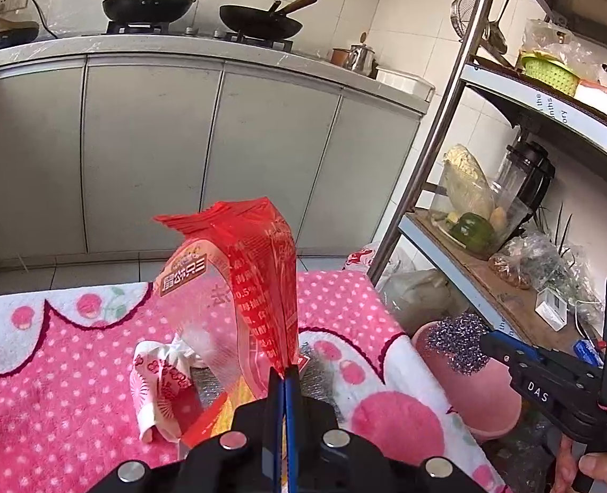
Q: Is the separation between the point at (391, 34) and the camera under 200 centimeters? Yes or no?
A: yes
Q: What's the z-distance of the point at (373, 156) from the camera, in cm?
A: 121.7 centimeters
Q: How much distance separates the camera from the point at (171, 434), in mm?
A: 198 millimeters
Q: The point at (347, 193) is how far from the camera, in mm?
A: 1275 millimeters
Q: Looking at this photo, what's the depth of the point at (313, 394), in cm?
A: 29.2 centimeters
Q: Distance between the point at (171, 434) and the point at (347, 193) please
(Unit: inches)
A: 45.8 inches
